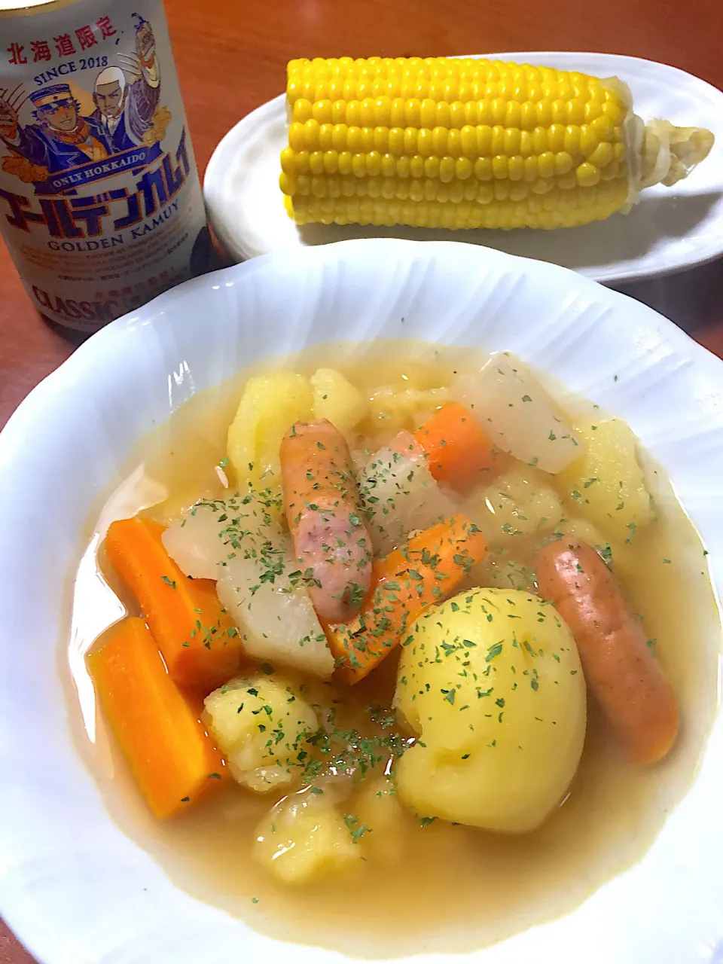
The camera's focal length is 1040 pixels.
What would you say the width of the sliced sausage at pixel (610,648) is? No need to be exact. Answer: 2 centimetres
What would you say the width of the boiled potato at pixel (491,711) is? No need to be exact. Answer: 5 centimetres
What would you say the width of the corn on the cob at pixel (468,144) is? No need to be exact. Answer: 6 centimetres
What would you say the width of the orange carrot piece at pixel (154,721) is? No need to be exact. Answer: 2 centimetres
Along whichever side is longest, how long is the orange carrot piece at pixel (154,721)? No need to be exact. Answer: 5 centimetres
